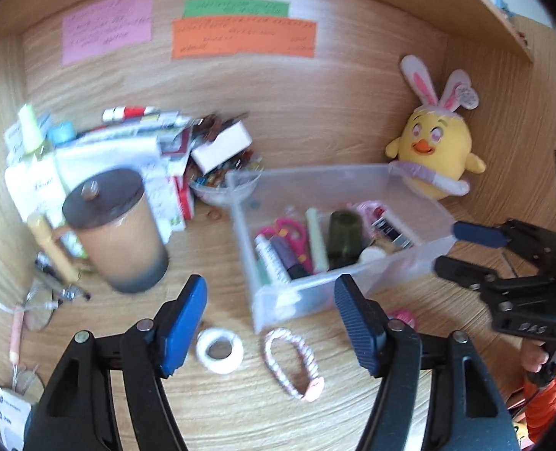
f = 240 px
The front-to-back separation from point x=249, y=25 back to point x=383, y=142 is 20.2 cm.
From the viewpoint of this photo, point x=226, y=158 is 28.7 cm away.
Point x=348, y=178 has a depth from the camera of 31.6 cm.
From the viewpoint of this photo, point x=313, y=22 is 24.8 cm away.
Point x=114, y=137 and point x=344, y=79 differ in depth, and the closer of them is point x=114, y=137.
